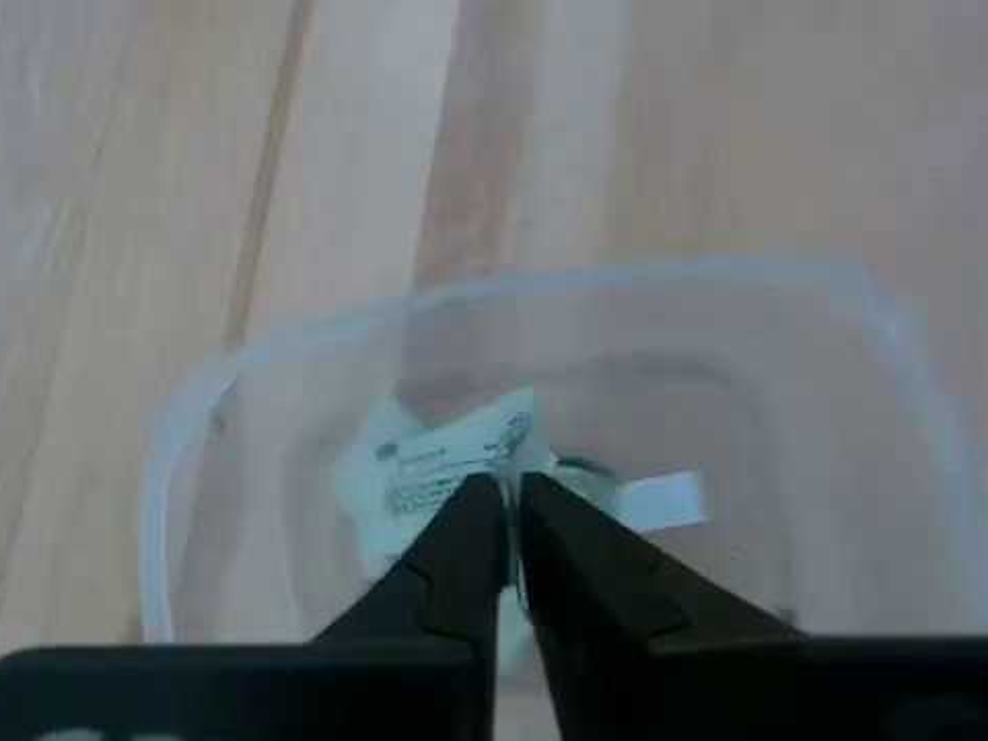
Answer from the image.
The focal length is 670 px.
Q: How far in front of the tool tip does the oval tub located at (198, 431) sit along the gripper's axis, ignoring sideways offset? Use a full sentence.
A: The oval tub located at (198, 431) lies ahead of the gripper tips, along the gripper axis, by 6.7 cm.
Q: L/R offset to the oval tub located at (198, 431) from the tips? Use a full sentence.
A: The lateral offset of the oval tub located at (198, 431) from the gripper fingertips is 7.6 cm to the left.
